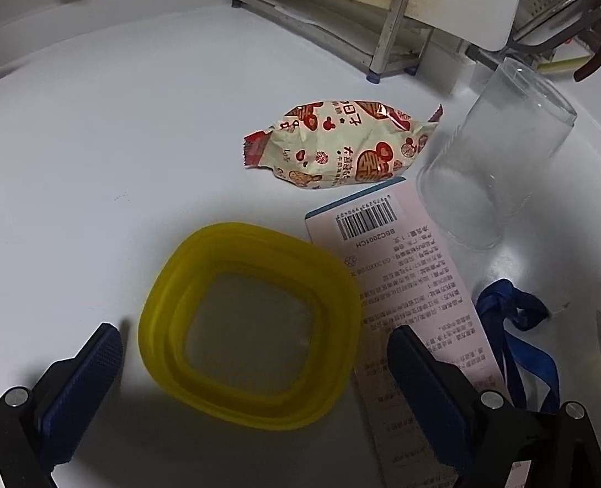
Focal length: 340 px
I'd like the distance from the camera to pixel x=421, y=396. Give it in millimeters. Just the number.
Answer:
88
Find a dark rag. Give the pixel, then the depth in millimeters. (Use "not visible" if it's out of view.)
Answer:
not visible
Give a pixel on a yellow plastic container, and its distance along the optical axis in millimeters. (Use "not visible" if it's out of view.)
Answer:
x=251, y=328, 124 mm
What's the length of the vector from the pink barcoded paper slip located at x=411, y=306 to pixel x=401, y=144 (millimeters)? Just the number. (Use "not visible" if it's out of view.)
Answer:
96
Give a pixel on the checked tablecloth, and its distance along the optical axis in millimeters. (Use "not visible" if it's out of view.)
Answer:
not visible
Where in the image can you see a blue strap? (Use "not visible" if it's out of view.)
Answer:
x=496, y=311
